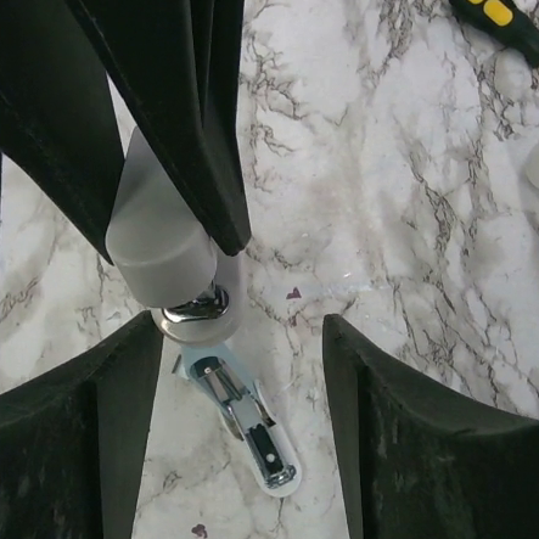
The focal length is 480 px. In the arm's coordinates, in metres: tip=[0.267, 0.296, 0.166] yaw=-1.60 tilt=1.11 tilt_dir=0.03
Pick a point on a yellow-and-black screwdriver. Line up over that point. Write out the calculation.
Yellow-and-black screwdriver: at (479, 1)
Going straight down, the gripper lands at: (239, 326)
Error right in the picture ≈ 0.135 m
Error up in the picture ≈ 0.216 m
Picture right, in the arm's axes = (cos(yaw), sin(yaw)) = (cos(-1.60), sin(-1.60)) = (-0.029, -1.000)
Picture up, in the arm's axes = (-sin(yaw), cos(yaw)) = (1.000, -0.029)
Move = error right × picture right + error up × picture up = 0.135 × (-0.029, -1.000) + 0.216 × (1.000, -0.029) = (0.212, -0.141) m
Goal = tip + move = (0.267, 0.296) + (0.212, -0.141) = (0.479, 0.155) m
Distance to move = √(0.212² + (-0.141)²) = 0.255 m
Already lined up (within 0.02 m)? 0.255 ≥ 0.02, so no
